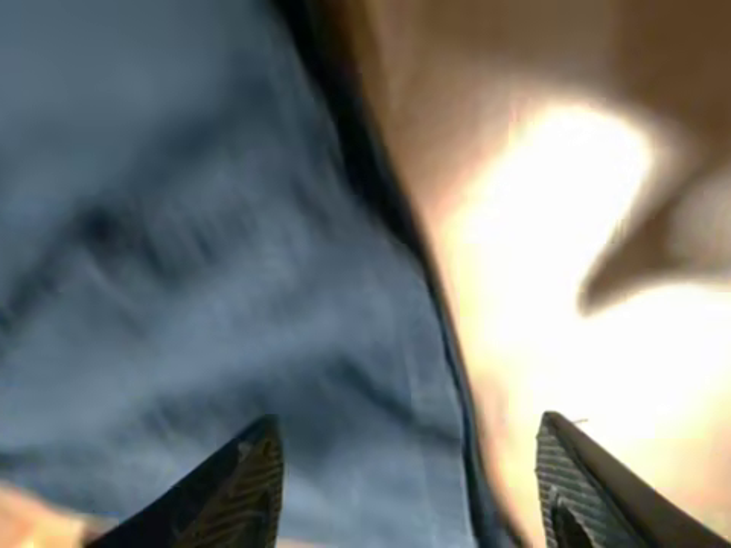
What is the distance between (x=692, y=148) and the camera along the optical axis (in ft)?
0.239

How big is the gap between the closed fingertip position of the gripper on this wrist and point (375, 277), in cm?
4.6

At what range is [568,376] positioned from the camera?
0.113 metres

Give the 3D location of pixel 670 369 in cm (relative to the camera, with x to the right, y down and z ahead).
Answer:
(6.4, 2.0, 9.9)

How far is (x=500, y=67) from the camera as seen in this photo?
81mm

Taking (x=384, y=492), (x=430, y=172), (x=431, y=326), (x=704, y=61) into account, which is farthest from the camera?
(x=384, y=492)

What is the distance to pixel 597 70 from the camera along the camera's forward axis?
7.3cm

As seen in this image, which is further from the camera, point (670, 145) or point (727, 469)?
point (727, 469)

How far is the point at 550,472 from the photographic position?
8.4 centimetres

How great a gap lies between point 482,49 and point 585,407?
8.6cm

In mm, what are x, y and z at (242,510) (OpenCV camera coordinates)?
(-18, 35, 75)

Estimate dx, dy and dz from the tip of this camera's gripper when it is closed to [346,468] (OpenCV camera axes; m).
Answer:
(-0.015, 0.040, 0.097)

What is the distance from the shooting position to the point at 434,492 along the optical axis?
0.572ft

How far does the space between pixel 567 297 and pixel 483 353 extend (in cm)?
2.9

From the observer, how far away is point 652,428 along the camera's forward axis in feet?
0.362

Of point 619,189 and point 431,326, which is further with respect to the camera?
point 431,326

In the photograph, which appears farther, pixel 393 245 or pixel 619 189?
pixel 393 245

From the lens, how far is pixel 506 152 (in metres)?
0.089

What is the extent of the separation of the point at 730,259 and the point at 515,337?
47 mm

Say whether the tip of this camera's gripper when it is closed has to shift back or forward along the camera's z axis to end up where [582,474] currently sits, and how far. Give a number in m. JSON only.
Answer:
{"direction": "back", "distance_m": 0.024}

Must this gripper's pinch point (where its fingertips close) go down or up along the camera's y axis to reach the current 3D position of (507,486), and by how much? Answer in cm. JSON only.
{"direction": "down", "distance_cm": 3.3}

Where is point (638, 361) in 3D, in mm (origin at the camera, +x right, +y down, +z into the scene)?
(59, 19, 101)

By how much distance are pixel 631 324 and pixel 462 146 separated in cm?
5.0

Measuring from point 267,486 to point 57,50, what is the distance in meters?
0.119

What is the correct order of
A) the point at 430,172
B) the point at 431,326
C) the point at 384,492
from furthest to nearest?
1. the point at 384,492
2. the point at 431,326
3. the point at 430,172

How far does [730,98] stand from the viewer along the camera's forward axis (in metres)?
0.067
